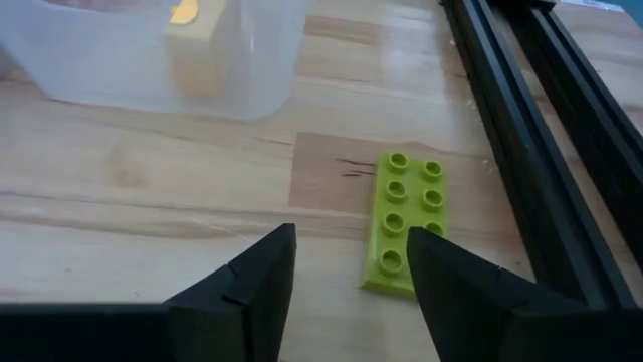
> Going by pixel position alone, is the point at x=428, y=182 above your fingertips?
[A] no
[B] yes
B
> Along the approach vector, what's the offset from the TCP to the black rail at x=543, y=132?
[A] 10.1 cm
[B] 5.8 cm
B
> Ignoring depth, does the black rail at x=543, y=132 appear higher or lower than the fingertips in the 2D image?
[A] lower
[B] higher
B
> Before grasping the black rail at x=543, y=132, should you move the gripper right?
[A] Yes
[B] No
A
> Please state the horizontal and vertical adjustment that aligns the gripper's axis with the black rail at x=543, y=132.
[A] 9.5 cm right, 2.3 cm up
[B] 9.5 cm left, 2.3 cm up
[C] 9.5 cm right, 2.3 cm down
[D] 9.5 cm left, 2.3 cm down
A
